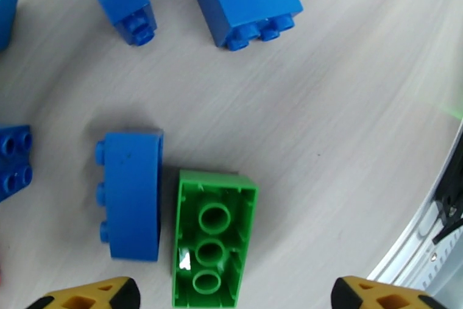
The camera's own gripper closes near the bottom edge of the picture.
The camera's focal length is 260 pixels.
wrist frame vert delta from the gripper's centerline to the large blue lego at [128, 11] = up: 4.0 in
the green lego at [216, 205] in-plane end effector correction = left: 0.3 in, up: 1.1 in
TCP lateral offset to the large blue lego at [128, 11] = left: 1.4 in
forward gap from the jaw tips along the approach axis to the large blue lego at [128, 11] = 1.1 in
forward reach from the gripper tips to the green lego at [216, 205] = 1.0 in
